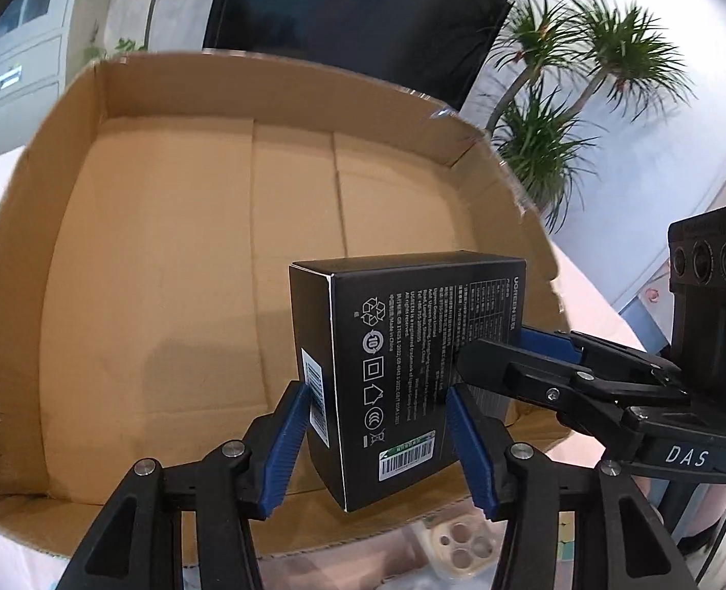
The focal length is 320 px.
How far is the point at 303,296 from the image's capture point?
4.71 inches

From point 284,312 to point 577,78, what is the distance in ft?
6.443

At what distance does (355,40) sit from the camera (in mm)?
912

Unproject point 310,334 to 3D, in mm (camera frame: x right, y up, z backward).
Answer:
(-20, -15, -120)

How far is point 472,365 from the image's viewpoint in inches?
5.24

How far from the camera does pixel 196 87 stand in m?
0.209

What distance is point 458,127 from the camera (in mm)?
318

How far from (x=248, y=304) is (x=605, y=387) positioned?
0.691ft

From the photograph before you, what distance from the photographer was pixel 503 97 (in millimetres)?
1299

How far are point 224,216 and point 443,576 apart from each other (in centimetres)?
32.5

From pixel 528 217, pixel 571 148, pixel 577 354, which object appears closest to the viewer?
pixel 577 354

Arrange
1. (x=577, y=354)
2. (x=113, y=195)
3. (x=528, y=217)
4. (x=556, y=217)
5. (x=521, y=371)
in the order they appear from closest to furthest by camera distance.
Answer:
(x=521, y=371) → (x=577, y=354) → (x=113, y=195) → (x=528, y=217) → (x=556, y=217)

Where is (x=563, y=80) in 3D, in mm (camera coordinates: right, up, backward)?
(1072, 1188, -1166)

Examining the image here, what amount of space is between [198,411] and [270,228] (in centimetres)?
14.4

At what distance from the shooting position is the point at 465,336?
0.453ft

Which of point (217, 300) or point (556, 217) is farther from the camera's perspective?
point (556, 217)

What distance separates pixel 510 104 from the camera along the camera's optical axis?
4.232 feet

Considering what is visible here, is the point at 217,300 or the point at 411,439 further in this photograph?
the point at 217,300

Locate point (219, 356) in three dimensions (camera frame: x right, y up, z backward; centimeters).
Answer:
(-9.5, -3.9, -19.1)

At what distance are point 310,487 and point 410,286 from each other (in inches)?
5.88

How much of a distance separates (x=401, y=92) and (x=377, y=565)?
40.1 cm

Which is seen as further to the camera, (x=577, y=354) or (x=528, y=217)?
(x=528, y=217)

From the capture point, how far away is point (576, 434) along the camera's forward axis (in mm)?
295
